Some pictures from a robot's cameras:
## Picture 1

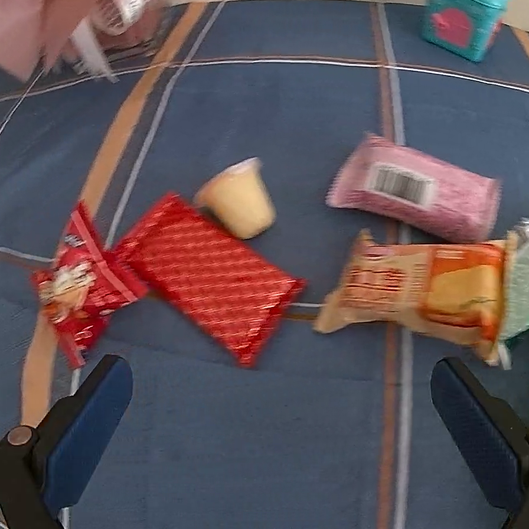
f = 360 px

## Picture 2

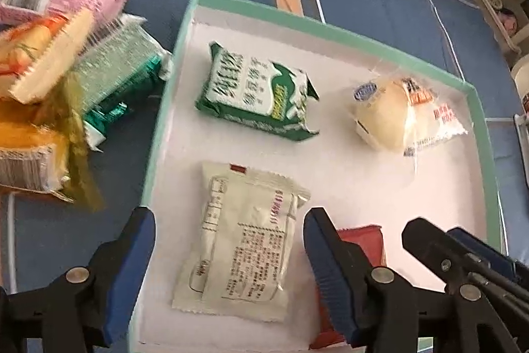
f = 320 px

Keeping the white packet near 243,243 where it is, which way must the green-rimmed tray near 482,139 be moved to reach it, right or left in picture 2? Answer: left
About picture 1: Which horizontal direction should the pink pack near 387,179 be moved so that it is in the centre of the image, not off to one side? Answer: left
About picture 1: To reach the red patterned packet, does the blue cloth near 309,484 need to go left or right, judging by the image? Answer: left
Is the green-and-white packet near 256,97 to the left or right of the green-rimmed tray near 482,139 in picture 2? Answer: left
